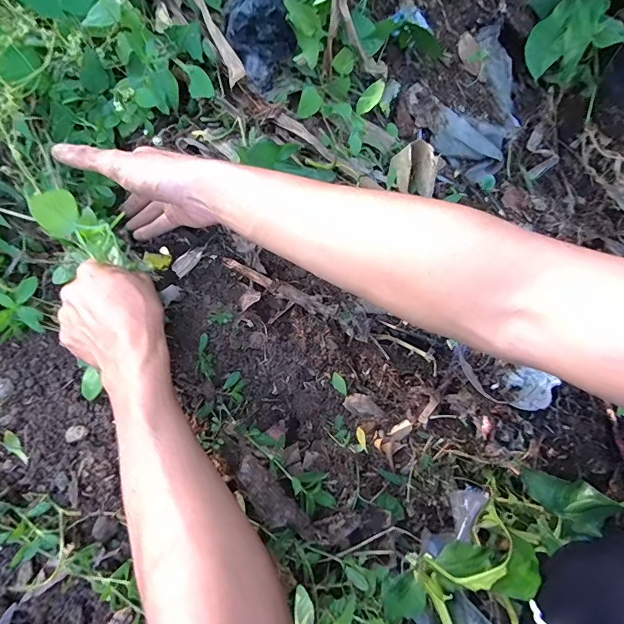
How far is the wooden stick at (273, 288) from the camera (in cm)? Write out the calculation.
Opposite edges: (222, 261), (337, 316)
Real span ≈ 13.8 cm
Span in pixels = √((337 - 222)² + (316 - 261)²) = 127 px
Focal length ≈ 400 px
Distance = focal length · real span / span in pixels = 400 · 13.8 / 127 = 43.5 cm
